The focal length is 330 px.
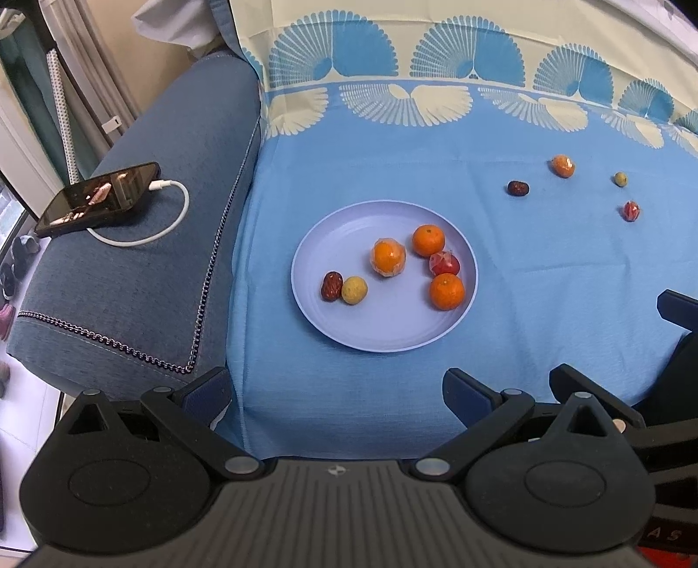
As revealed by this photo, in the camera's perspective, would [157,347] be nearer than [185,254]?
Yes

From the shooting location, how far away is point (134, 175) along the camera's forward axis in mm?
266

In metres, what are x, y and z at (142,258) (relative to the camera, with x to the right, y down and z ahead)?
(-0.175, -0.030, 0.249)

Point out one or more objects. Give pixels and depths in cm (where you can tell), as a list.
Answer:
- wrapped red fruit (444, 263): 33.3 cm
- dark date (332, 286): 34.0 cm
- lilac plate (332, 319): 33.5 cm
- phone (98, 199): 25.0 cm
- yellowish round fruit (354, 289): 33.1 cm
- white cable (187, 197)

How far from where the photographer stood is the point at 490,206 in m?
0.402

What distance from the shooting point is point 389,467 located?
6.0 centimetres

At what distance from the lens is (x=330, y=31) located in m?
0.494

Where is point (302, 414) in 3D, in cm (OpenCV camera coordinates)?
(-3.5, 11.5, 28.9)

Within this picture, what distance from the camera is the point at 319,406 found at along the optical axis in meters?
0.291

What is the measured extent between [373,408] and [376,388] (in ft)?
0.066

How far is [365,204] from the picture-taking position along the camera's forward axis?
393 millimetres

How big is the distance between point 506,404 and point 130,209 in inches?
11.88

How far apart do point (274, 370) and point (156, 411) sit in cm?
24.0

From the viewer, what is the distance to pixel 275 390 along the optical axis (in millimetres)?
301

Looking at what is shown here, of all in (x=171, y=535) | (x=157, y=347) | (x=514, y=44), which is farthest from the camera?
(x=514, y=44)

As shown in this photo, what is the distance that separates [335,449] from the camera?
27.3 cm

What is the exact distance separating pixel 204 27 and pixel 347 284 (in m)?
0.670

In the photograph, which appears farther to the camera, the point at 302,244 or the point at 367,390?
the point at 302,244
